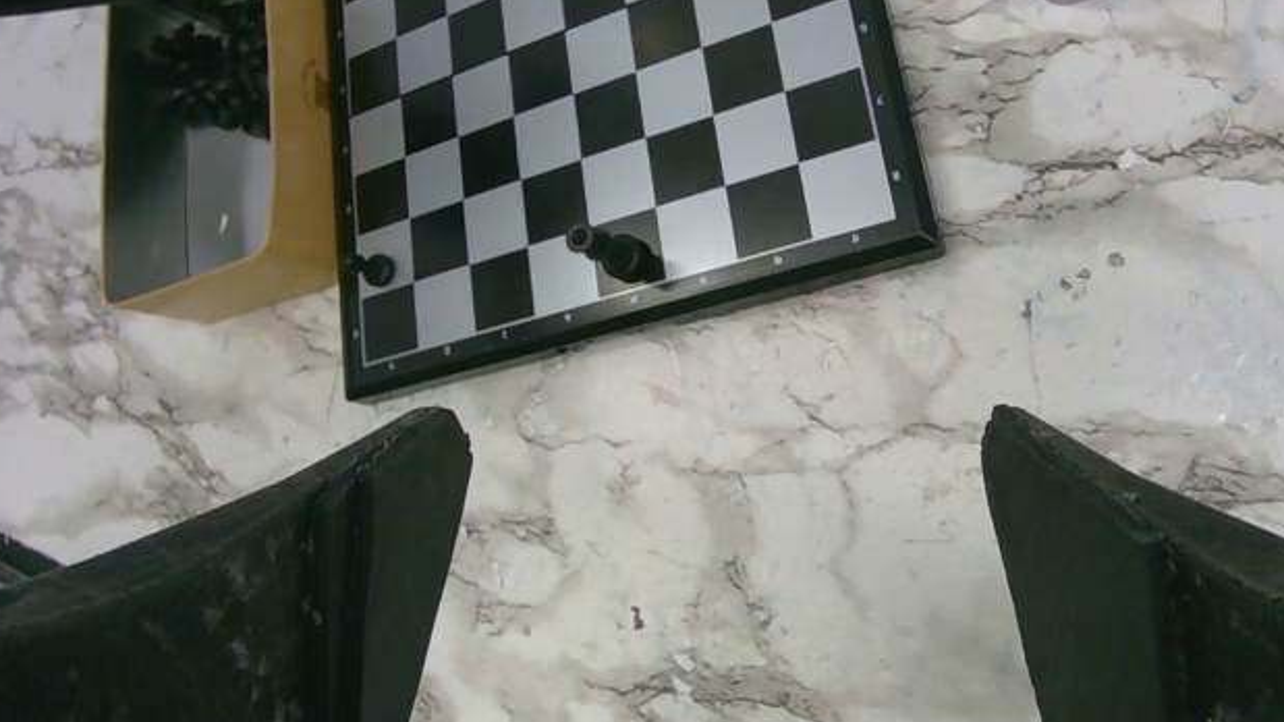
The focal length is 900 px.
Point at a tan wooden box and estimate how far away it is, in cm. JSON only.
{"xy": [218, 239], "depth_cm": 48.5}
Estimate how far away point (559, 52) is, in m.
0.406
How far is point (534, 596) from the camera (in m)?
0.383
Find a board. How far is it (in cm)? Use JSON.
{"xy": [615, 69], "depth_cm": 39.3}
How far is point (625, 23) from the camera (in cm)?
39.5
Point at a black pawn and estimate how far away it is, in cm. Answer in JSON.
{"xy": [627, 260], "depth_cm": 36.7}
